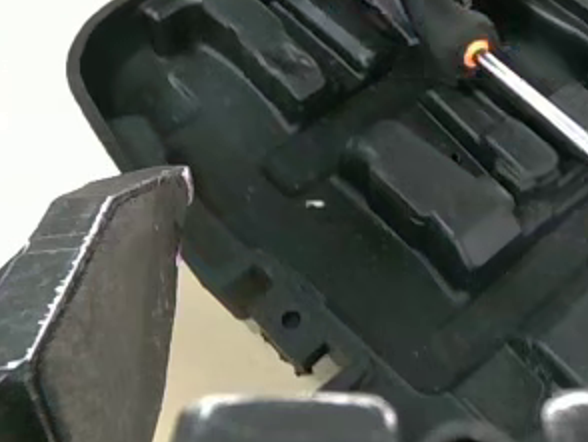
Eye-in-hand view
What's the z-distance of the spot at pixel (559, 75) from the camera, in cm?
23.7 cm
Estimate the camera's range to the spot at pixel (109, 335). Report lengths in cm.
7.3 cm
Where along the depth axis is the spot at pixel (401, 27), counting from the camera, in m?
0.240 m
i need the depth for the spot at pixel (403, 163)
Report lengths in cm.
21.6 cm
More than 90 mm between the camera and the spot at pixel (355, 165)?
yes
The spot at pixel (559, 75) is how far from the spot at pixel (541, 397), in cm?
10.5 cm
